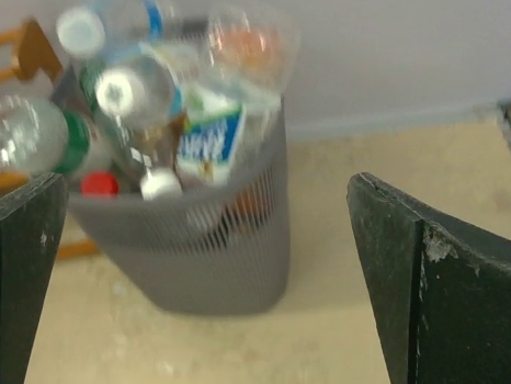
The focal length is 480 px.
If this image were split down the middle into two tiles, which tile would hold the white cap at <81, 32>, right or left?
left
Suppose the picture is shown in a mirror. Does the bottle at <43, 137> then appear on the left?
no
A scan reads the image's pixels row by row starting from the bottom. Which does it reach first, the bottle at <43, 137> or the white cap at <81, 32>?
the bottle
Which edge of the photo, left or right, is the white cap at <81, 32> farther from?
right
